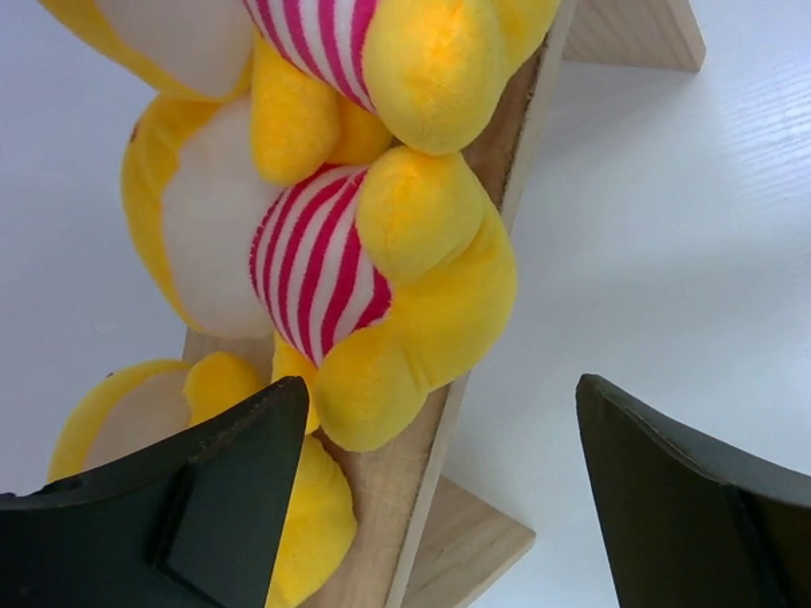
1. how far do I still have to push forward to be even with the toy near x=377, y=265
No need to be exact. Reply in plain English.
I'd say 3 cm.
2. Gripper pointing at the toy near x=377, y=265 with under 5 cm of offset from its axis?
Yes
